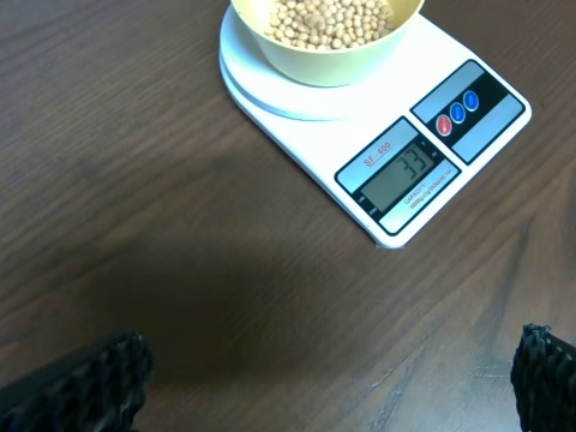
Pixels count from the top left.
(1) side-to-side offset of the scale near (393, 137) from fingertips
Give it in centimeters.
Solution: right: 3.9 cm
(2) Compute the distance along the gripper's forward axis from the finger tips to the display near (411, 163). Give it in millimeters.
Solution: 174 mm
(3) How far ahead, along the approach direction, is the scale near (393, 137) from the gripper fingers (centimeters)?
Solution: 18.5 cm
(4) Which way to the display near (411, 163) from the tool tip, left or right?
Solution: right
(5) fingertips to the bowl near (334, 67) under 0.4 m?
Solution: yes
